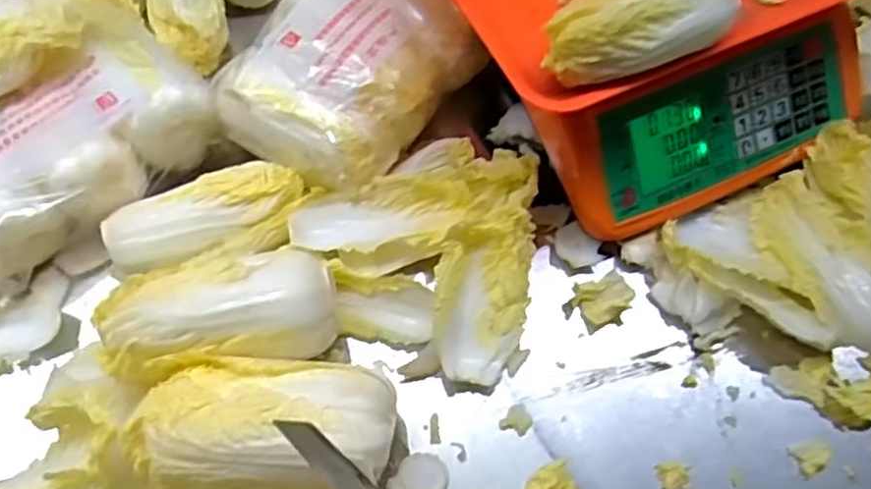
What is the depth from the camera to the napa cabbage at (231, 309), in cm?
42.6
